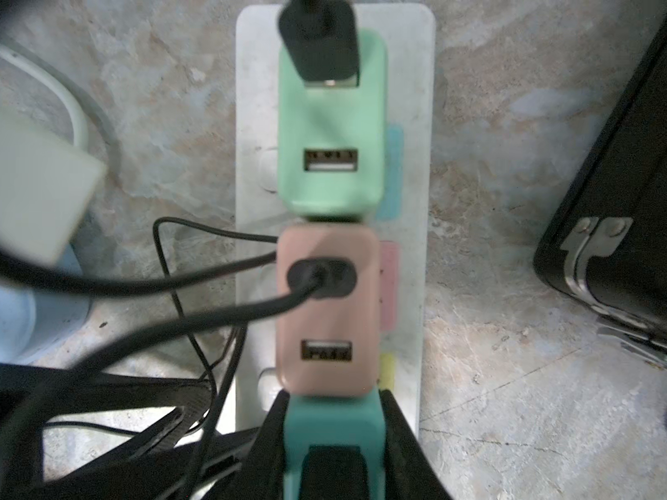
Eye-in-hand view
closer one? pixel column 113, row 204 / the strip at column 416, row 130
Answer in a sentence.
The strip at column 416, row 130 is the nearer one.

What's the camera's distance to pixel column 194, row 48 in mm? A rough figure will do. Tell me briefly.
Depth: 135mm.

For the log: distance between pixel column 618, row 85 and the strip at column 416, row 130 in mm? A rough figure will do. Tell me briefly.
Straight line: 111mm.

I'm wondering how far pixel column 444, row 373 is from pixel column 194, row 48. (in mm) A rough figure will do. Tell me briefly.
approx 195mm

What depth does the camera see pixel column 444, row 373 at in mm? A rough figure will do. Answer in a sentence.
The depth is 145mm.

